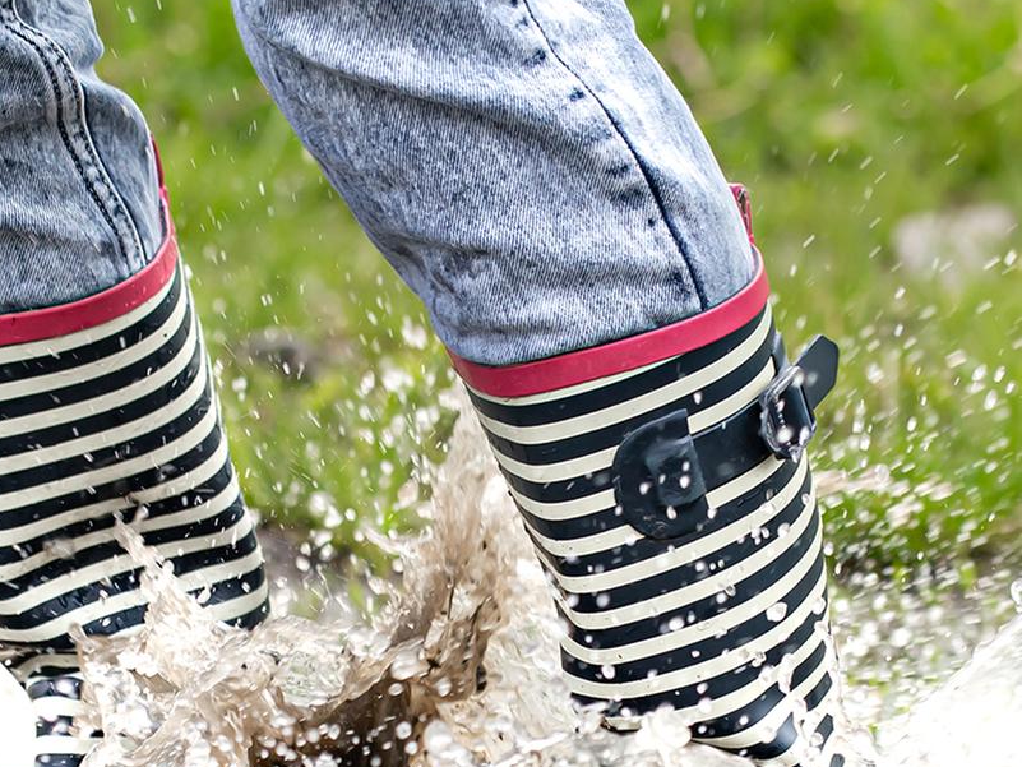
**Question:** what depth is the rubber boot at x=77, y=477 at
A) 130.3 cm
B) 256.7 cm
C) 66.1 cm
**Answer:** A

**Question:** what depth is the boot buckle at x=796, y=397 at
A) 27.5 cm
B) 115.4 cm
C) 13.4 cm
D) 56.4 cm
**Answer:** B

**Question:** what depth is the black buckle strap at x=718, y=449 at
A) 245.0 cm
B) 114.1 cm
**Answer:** B

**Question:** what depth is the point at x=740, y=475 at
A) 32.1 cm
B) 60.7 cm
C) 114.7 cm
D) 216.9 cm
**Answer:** C

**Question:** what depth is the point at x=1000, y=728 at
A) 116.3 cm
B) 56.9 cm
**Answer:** A

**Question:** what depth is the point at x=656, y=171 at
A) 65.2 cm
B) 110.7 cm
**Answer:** B

